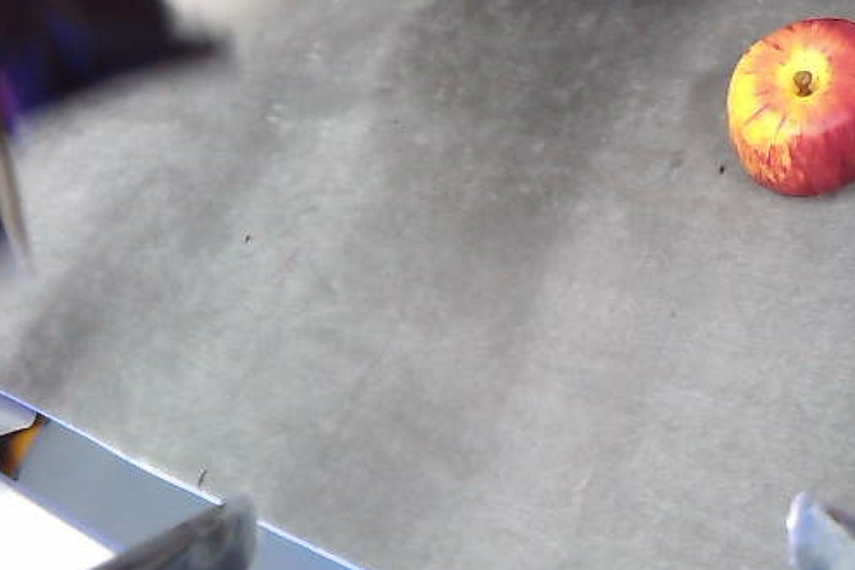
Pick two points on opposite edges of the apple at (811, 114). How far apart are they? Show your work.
True span: about 7.3 cm
Endpoints: (811, 19), (811, 194)
Span in pixels = 194 - 19 = 175 px
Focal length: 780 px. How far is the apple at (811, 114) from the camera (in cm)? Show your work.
Distance = focal length * true span / span in pixels = 780 * 7.3 / 175 = 32.5 cm
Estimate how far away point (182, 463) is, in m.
0.450
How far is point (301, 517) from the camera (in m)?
0.408
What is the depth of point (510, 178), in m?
0.446
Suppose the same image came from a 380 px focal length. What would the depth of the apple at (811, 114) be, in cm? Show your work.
Distance = focal length * true span / span in pixels = 380 * 7.3 / 175 = 15.9 cm
